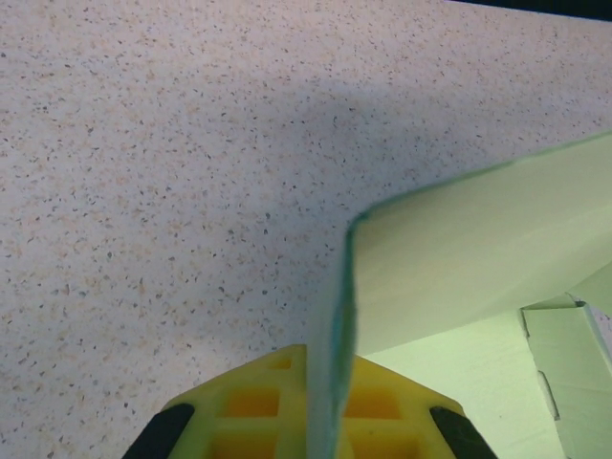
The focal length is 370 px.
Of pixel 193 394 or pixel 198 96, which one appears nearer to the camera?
pixel 193 394

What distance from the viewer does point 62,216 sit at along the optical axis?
8.96 inches

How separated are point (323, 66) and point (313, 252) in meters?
0.174

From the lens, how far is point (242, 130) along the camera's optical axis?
0.908 feet

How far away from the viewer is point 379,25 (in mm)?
356

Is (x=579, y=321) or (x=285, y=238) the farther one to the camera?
(x=285, y=238)

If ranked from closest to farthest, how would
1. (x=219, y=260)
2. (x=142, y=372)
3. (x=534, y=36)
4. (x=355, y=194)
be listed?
(x=142, y=372), (x=219, y=260), (x=355, y=194), (x=534, y=36)

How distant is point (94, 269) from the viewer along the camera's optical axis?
21.7 cm

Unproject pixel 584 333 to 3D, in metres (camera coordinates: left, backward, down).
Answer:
(-0.129, -0.171, 0.048)

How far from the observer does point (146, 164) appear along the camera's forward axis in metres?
0.252

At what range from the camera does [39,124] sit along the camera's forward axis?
25.3cm

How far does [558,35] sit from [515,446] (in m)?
0.414

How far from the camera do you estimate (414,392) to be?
2.64 inches

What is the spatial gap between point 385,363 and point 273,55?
259 millimetres

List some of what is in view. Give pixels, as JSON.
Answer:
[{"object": "pale green card", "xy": [478, 259]}]

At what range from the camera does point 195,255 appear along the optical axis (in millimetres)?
230

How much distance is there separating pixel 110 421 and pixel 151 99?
214 mm

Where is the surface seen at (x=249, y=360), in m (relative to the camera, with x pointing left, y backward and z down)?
(0.032, -0.208, 0.074)
